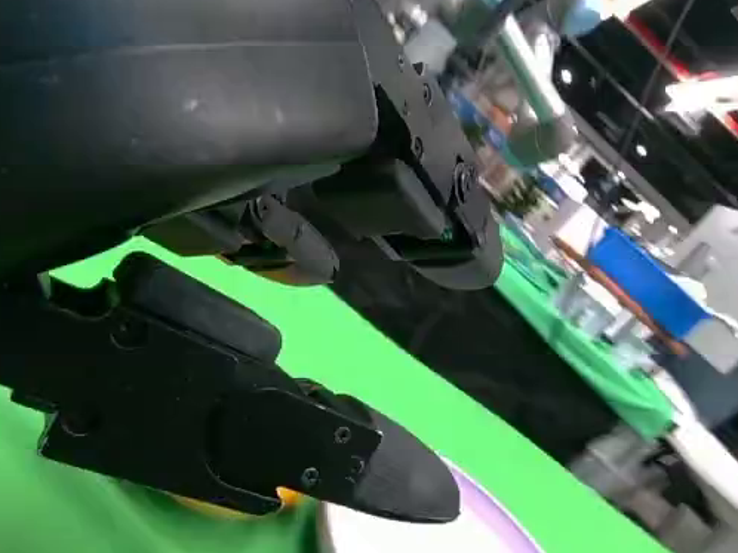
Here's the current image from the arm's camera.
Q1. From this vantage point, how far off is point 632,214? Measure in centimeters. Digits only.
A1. 590

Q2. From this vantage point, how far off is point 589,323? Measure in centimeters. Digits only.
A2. 99

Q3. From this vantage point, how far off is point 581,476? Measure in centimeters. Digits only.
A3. 101

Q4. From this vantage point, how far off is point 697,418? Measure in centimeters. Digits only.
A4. 170

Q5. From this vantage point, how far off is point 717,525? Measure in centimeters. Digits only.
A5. 116

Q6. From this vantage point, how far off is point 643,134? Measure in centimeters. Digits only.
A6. 578

